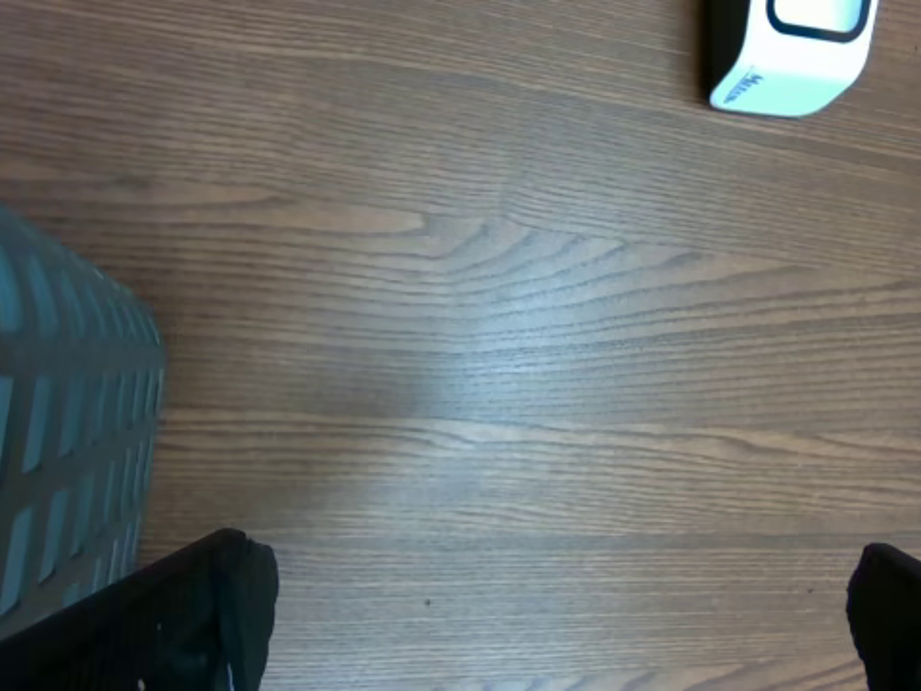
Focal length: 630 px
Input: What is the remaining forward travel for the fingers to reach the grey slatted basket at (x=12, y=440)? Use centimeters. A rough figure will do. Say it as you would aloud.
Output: Five centimetres
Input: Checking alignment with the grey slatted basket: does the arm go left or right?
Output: Left
